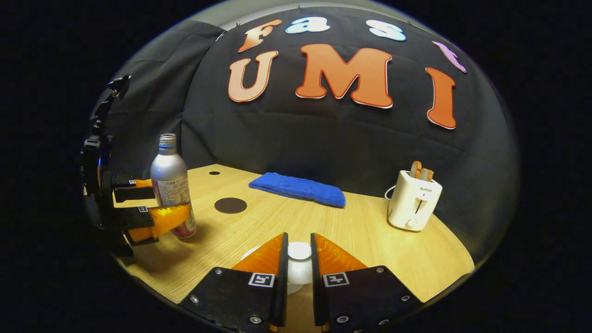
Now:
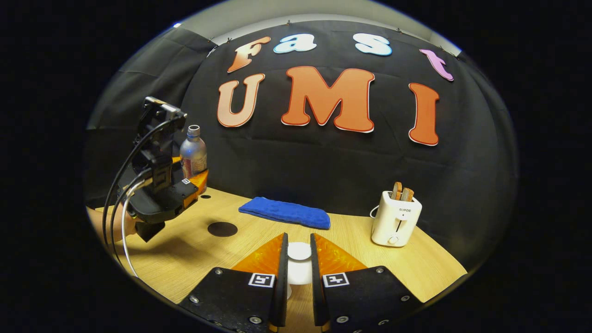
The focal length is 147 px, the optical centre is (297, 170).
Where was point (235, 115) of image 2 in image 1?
[247, 90]
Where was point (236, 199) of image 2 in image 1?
[246, 175]
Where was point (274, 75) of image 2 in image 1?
[287, 52]
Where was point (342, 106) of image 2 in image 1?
[360, 81]
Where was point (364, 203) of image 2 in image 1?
[380, 183]
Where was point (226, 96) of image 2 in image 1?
[237, 73]
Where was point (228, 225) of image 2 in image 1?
[237, 200]
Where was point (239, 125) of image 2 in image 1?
[251, 99]
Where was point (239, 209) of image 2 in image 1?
[250, 184]
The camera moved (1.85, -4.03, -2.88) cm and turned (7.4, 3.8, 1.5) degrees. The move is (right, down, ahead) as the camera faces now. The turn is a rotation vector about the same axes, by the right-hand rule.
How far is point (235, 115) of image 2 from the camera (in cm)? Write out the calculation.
In image 1: (247, 90)
Lens distortion: too large to triangulate
Depth by eye ≈ 62.8 cm
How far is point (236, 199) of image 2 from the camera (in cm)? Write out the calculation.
In image 1: (246, 175)
Lens distortion: too large to triangulate
Depth by eye ≈ 67.8 cm
